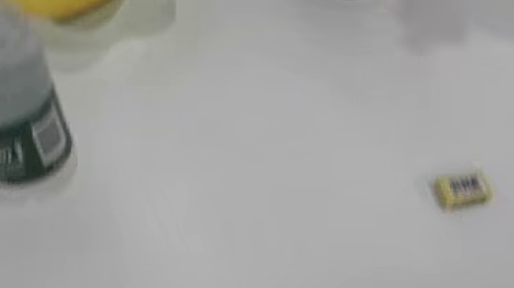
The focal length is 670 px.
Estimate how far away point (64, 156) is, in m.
0.410
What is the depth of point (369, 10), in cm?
54.3
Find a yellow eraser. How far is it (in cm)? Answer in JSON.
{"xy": [457, 190], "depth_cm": 43.4}
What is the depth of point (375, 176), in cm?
44.9
